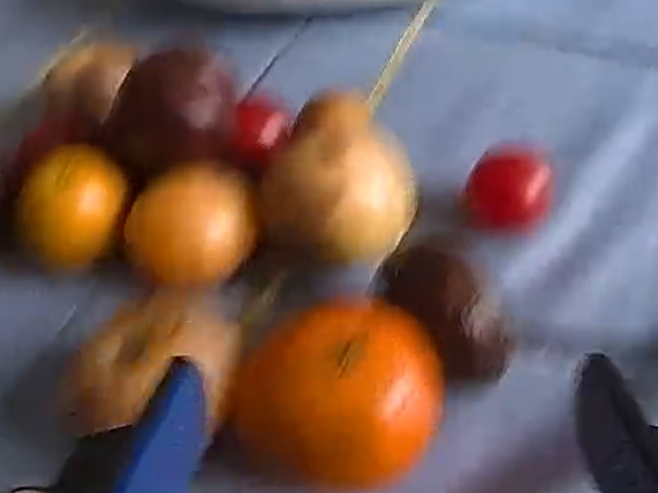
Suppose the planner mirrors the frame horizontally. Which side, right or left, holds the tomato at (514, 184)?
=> Left
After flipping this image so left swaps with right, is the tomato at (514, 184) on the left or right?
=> Left
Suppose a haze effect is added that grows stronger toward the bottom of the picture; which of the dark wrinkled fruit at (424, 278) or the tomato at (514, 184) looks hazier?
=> The dark wrinkled fruit
